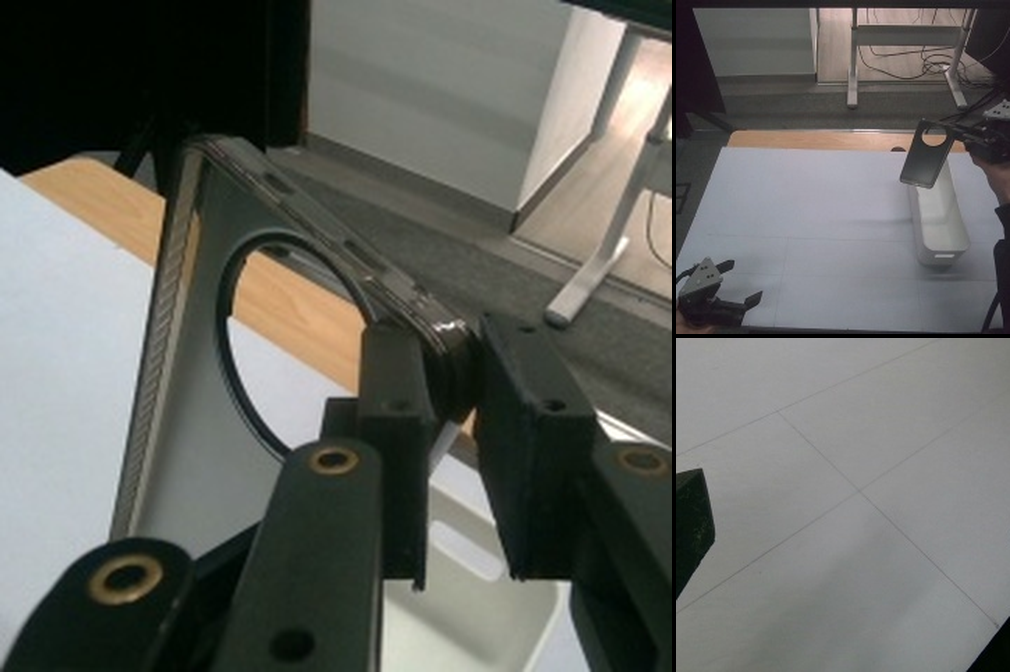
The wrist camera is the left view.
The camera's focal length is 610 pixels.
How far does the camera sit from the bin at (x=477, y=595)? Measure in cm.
Roughly 28.0 centimeters from the viewpoint.
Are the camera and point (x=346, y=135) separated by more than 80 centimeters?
yes
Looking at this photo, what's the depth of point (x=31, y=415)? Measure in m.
I'd estimate 0.425 meters.
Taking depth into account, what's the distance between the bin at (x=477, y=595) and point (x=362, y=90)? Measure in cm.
That's roughly 175.0 centimeters.
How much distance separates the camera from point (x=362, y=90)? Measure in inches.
About 71.2 inches.
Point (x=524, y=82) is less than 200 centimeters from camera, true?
yes
